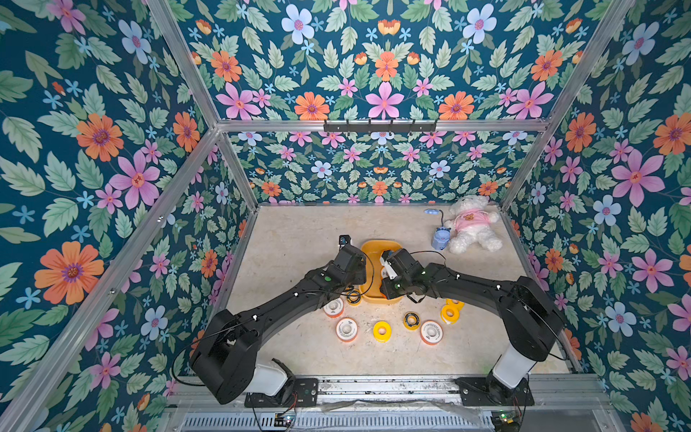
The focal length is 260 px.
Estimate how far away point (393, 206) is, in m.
1.226
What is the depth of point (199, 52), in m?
0.781
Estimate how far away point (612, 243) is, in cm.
73.6
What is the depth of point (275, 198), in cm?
124.0
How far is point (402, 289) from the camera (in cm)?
76.5
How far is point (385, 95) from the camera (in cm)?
88.1
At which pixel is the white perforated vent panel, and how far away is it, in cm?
(396, 422), 71.2 cm
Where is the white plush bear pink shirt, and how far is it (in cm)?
(471, 221), 105.1 cm
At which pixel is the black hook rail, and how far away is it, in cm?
(346, 128), 93.7 cm
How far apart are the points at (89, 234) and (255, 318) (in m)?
0.406
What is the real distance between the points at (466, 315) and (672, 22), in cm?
88.0
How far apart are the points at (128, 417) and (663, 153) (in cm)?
139.3
